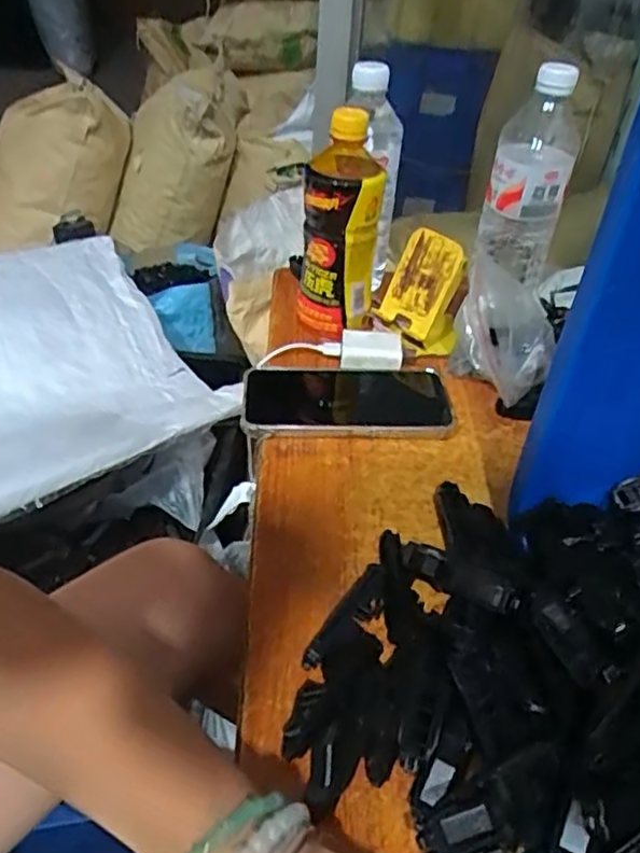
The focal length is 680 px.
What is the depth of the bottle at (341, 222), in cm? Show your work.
Edges: (353, 106), (324, 337)
Physical size ≈ 21.0 cm
Apparent size = √((353 − 324)² + (337 − 106)²) = 233 px
Distance from the camera = focal length × physical size ÷ apparent size = 680 × 21.0 ÷ 233 = 61.3 cm
